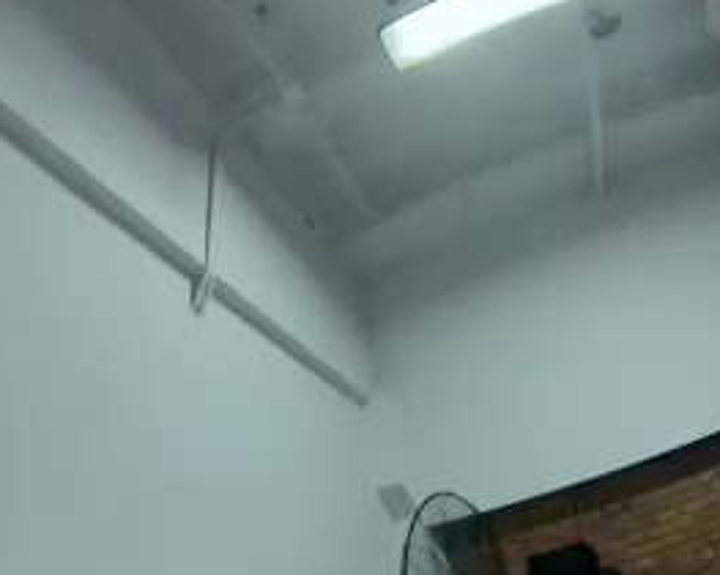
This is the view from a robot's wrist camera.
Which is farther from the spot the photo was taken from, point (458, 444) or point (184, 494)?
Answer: point (458, 444)
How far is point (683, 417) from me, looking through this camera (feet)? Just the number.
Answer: 5.3
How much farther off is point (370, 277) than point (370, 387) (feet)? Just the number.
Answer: 2.0
